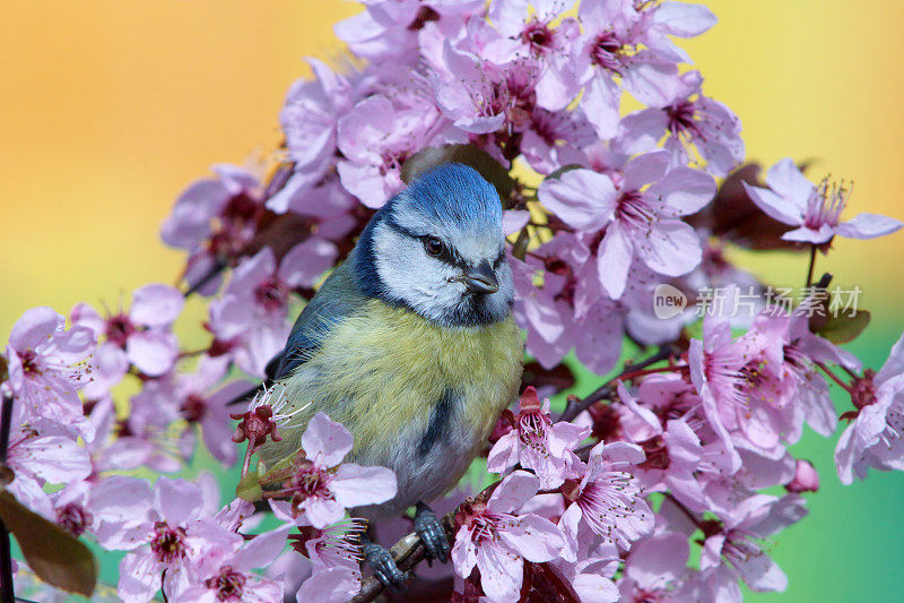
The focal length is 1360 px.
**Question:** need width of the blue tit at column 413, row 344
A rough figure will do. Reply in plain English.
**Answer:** From the image, the width of the blue tit at column 413, row 344 is estimated at 4 cm.

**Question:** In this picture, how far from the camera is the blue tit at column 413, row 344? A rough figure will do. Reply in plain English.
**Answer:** Relative to the camera, the blue tit at column 413, row 344 sits at a depth of 23 cm.

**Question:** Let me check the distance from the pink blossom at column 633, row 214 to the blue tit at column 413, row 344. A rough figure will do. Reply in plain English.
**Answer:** A string stretched from the pink blossom at column 633, row 214 to the blue tit at column 413, row 344 would measure 4 cm.

